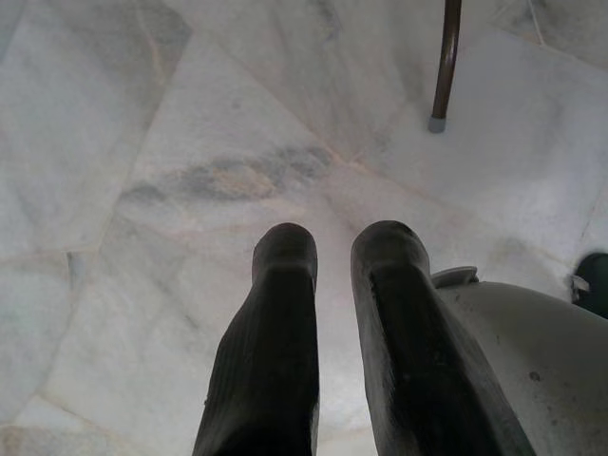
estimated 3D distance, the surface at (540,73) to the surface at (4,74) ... 35.9 inches.
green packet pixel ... Can't see any green packet.
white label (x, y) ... Can't see any white label.
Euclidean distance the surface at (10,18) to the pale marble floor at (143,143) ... 13.9 inches.
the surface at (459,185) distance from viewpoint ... 23.1 inches.
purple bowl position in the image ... Purple bowl not found.
